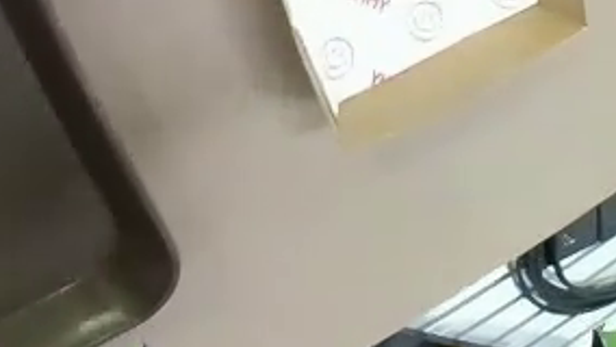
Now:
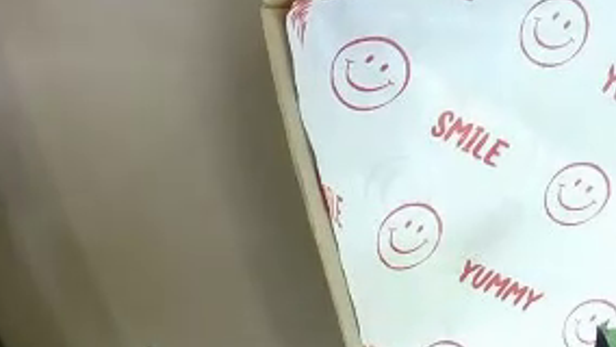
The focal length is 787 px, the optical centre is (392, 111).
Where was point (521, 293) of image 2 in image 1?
[376, 0]
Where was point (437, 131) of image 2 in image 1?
out of view
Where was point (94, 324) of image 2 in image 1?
[113, 67]
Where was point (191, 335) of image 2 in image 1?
[177, 62]
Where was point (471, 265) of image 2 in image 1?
out of view
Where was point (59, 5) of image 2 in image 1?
out of view
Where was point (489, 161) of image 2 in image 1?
out of view
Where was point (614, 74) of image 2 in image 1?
out of view
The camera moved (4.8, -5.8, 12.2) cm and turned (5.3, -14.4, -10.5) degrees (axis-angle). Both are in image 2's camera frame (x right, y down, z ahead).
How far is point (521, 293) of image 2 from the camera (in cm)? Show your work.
In image 1: (376, 0)
Lens distortion: small
With the camera's turn undone = (376, 0) rotated by (-5.3, 14.4, 10.5) degrees = (590, 89)
Shift in y = 89 - 293 = -204 px
Pixels from centre = 89 - 111 = -22 px
Depth = (focal length * move down - pixels from centre * move ahead) / shift = (787 * (-5.8) - (-22) * 12.2) / (-204) = (-4564.6 - (-268.4)) / (-204) = -4296.2 / (-204) = 21.1 cm
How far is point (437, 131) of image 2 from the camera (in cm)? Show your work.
In image 1: out of view, so can't triangulate
Depth by eye ≈ 17.7 cm
